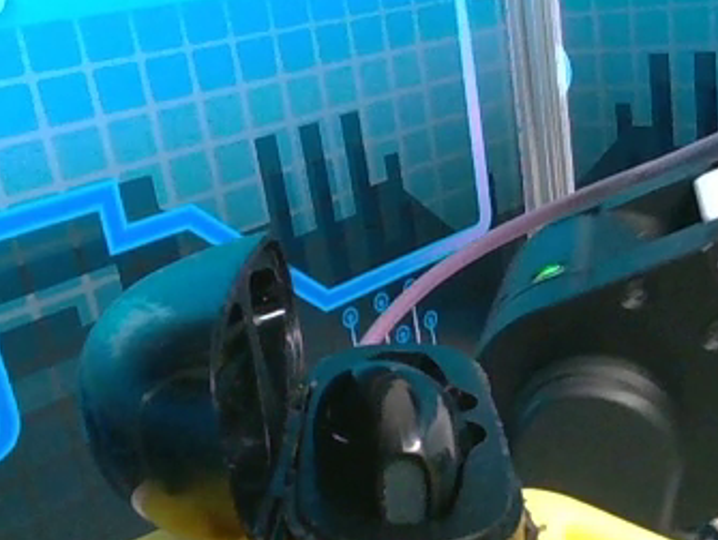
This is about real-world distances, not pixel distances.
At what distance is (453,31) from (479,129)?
3.87 inches

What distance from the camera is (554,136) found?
0.816 meters

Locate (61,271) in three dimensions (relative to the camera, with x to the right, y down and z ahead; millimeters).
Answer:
(-195, 0, 554)

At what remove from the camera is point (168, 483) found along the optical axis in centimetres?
7.2

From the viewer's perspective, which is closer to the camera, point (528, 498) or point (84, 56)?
point (528, 498)

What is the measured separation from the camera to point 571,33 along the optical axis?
0.784m

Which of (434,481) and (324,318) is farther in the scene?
(324,318)

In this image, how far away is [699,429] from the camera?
0.164m

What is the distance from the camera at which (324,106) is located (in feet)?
2.213

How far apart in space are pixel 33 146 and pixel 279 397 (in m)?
0.494

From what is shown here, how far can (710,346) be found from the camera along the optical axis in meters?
0.159

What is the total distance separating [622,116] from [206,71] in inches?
15.65

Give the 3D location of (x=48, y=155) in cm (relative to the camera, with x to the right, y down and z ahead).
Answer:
(-19.8, -7.4, 53.8)

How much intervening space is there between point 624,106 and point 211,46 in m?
0.393

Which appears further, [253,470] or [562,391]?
[562,391]

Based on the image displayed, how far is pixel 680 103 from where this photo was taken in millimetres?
727

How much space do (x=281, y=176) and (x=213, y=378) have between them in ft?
1.950

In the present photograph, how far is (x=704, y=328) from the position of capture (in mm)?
158

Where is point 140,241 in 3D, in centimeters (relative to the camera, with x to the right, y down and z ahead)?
(-15.2, -2.1, 58.7)

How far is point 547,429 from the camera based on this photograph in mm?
160

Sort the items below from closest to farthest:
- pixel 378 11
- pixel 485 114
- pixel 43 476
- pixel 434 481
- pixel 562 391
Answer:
pixel 434 481 → pixel 562 391 → pixel 43 476 → pixel 378 11 → pixel 485 114

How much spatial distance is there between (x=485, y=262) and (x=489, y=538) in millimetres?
776

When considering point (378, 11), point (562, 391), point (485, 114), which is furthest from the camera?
point (485, 114)
